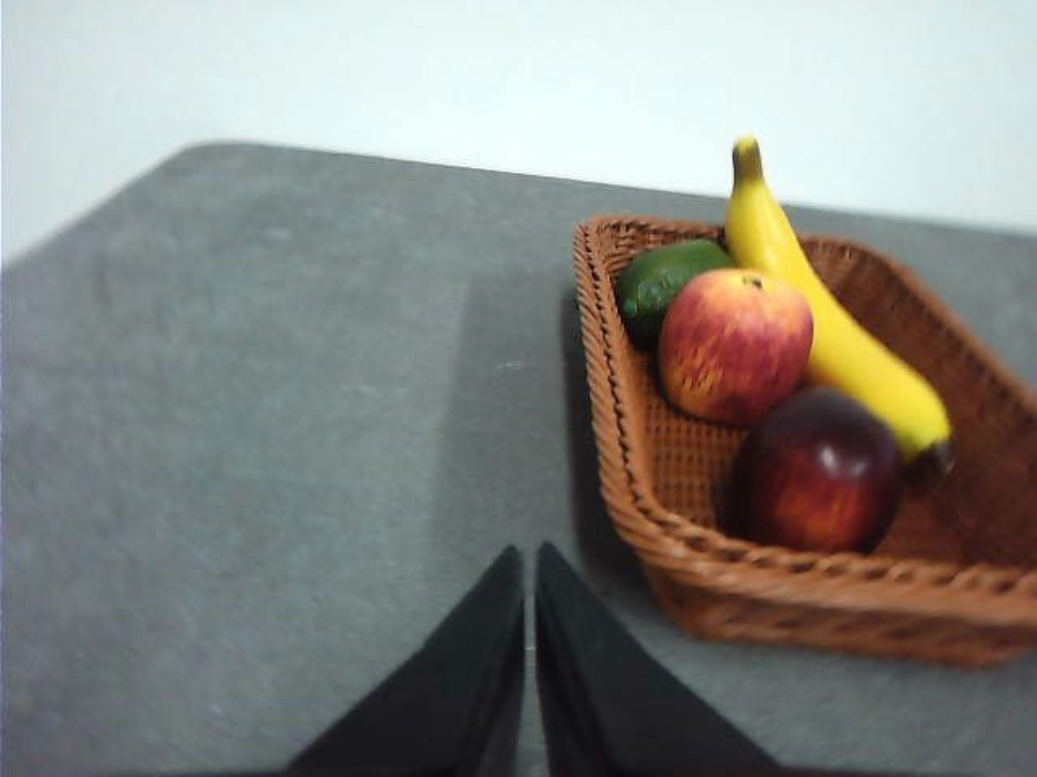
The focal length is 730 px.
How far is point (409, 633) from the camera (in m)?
0.250
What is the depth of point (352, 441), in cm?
33.2
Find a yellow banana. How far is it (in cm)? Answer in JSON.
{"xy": [851, 360], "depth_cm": 35.8}
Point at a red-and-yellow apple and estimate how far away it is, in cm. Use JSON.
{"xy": [736, 339], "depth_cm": 32.5}
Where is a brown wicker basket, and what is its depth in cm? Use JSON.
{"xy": [945, 591], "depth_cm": 21.3}
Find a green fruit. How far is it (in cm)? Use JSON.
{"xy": [653, 279], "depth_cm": 38.7}
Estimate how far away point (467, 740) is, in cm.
7.4
